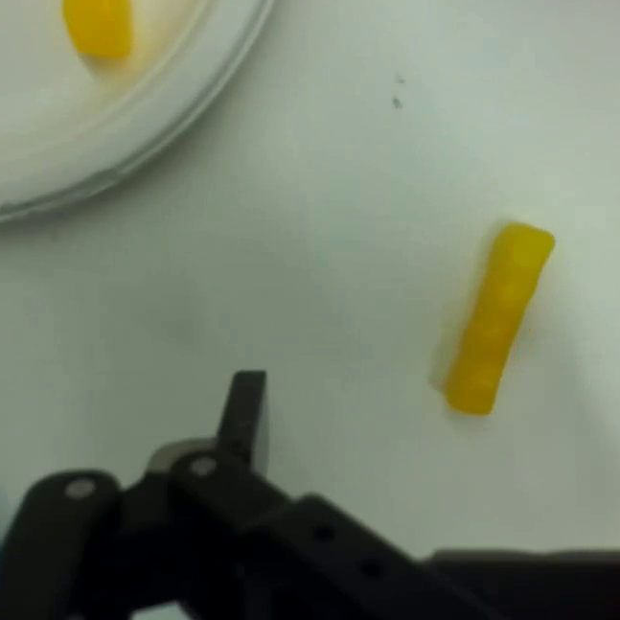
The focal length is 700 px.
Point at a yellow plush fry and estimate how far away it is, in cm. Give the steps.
Position in the image: (99, 14)
Edge pixels: (63, 11), (130, 8)
Size in the image = √((130 − 63)² + (11 − 8)²) = 67 px
Physical size ≈ 1.5 cm
Depth = focal length × physical size ÷ size in the image = 700 × 1.5 ÷ 67 = 15.7 cm
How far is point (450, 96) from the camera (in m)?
0.18
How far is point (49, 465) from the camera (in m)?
0.20
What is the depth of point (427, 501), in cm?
21.1
